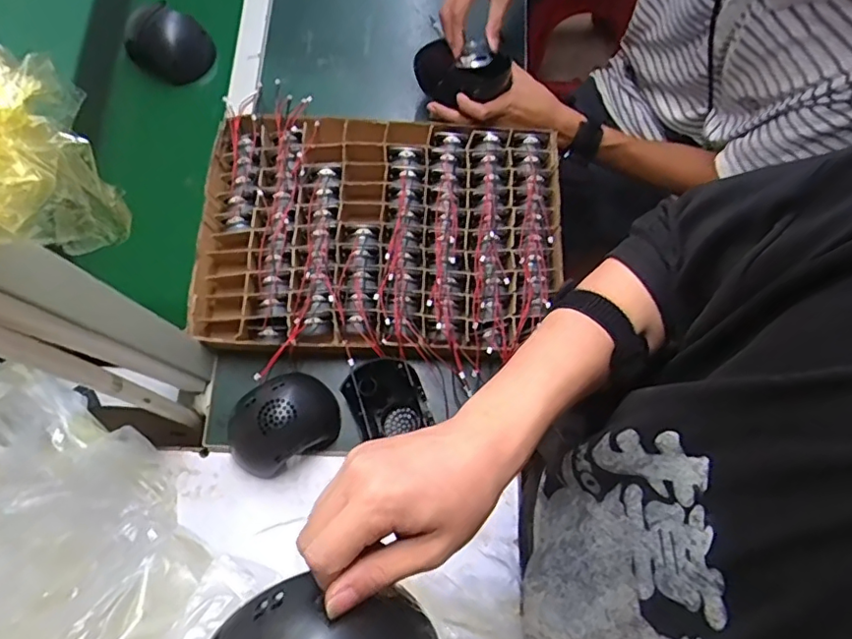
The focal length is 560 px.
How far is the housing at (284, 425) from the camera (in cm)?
64.8
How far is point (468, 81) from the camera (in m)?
0.735
